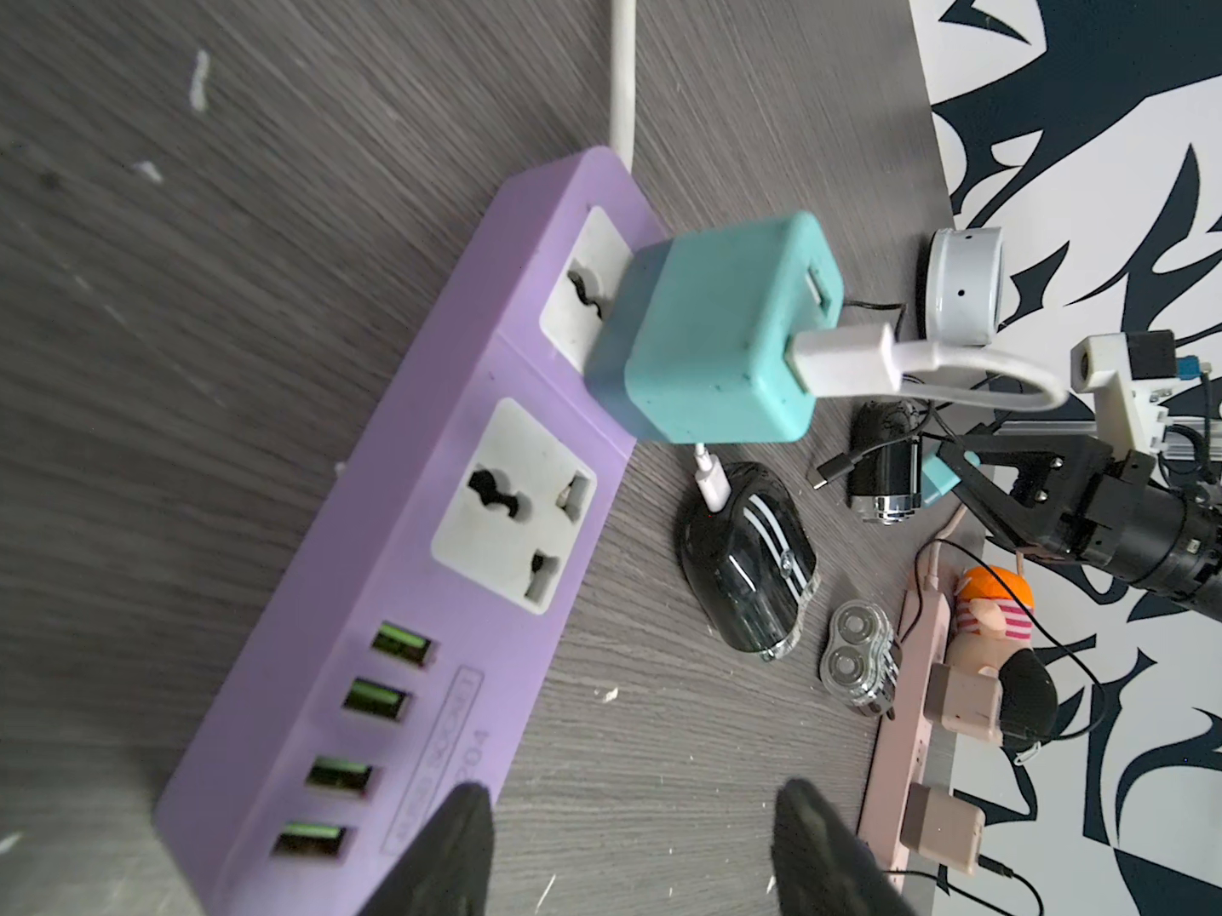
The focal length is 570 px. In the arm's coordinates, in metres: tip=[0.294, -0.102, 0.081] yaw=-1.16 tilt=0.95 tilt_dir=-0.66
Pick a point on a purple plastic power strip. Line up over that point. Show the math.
Purple plastic power strip: pixel (366, 576)
Where the gripper would land: (493, 748)
Error right in the picture ≈ -0.025 m
Error up in the picture ≈ 0.037 m
Picture right, in the arm's axes = (cos(yaw), sin(yaw)) = (cos(-1.16), sin(-1.16)) = (0.399, -0.917)
Picture up, in the arm's axes = (-sin(yaw), cos(yaw)) = (0.917, 0.399)
Move = error right · picture right + error up · picture up = -0.025 · (0.399, -0.917) + 0.037 · (0.917, 0.399) = (0.024, 0.038) m
Goal = tip + move = (0.294, -0.102) + (0.024, 0.038) = (0.318, -0.064) m
Length of the move = √(0.024² + 0.038²) = 0.045 m
Lined up before moving (within 0.02 m)? 0.045 ≥ 0.02, so no
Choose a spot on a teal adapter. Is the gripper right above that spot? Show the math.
Teal adapter: pixel (690, 374)
Where the gripper would land: (493, 748)
Error right in the picture ≈ 0.024 m
Error up in the picture ≈ 0.070 m
Picture right, in the arm's axes = (cos(yaw), sin(yaw)) = (cos(-1.16), sin(-1.16)) = (0.399, -0.917)
Picture up, in the arm's axes = (-sin(yaw), cos(yaw)) = (0.917, 0.399)
Move = error right · picture right + error up · picture up = 0.024 · (0.399, -0.917) + 0.070 · (0.917, 0.399) = (0.074, 0.006) m
Goal = tip + move = (0.294, -0.102) + (0.074, 0.006) = (0.368, -0.096) m
Length of the move = √(0.074² + 0.006²) = 0.074 m
Lined up (within 0.02 m)? 0.074 ≥ 0.02, so no
